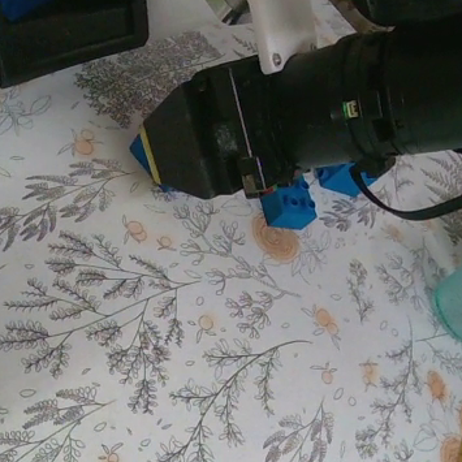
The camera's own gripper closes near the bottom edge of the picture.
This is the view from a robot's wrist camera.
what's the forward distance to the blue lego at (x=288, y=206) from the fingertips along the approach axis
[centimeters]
roughly 26.3 centimeters
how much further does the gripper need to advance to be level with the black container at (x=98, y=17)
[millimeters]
roughly 272 millimeters
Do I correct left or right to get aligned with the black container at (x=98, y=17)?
left
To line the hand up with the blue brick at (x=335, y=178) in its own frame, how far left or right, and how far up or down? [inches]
4.0 inches right / 1.7 inches down
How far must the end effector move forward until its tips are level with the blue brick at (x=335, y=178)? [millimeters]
roughly 328 millimeters
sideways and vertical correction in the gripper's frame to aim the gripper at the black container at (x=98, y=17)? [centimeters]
6.8 centimeters left / 7.3 centimeters up
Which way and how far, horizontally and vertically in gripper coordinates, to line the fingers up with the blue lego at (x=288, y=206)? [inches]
2.1 inches right / 1.7 inches down
